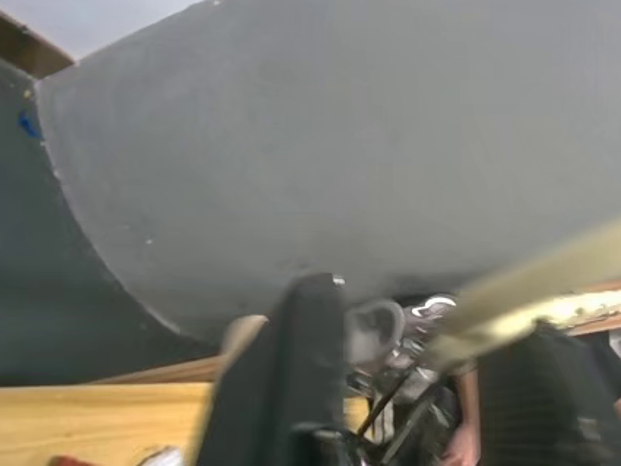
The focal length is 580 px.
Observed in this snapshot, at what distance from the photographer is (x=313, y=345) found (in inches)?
2.90

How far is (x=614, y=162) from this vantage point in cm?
78.1

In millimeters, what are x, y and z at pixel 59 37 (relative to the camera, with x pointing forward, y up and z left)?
(1054, 334, 429)

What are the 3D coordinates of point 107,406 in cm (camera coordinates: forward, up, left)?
(30.4, -9.1, 10.6)

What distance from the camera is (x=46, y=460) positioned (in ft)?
0.870

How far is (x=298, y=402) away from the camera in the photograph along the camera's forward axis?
65 millimetres

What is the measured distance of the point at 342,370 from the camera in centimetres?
7.1

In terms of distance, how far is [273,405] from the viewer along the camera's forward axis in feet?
0.215

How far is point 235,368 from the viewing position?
0.238ft

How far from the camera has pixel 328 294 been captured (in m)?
0.085

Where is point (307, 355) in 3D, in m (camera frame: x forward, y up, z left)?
(0.072, -0.015, 0.000)

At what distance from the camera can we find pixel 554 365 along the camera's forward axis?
0.075 meters
